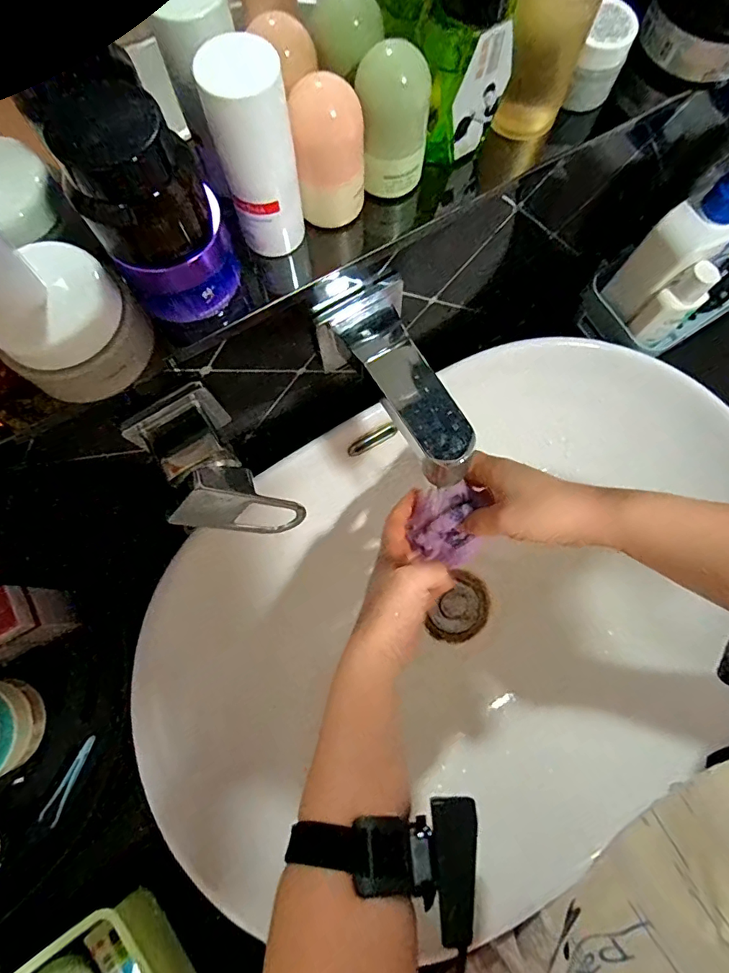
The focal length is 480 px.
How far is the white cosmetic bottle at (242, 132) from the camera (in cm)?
22.5
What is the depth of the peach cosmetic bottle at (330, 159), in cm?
24.3
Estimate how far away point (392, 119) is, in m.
0.23
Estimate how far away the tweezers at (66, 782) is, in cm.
41.0
